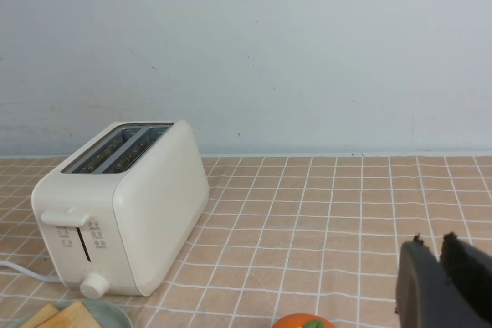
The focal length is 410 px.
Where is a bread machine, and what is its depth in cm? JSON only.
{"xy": [152, 204], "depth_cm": 49.6}
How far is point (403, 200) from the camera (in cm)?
64.4
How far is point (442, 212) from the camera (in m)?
0.61
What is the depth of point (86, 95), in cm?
88.3
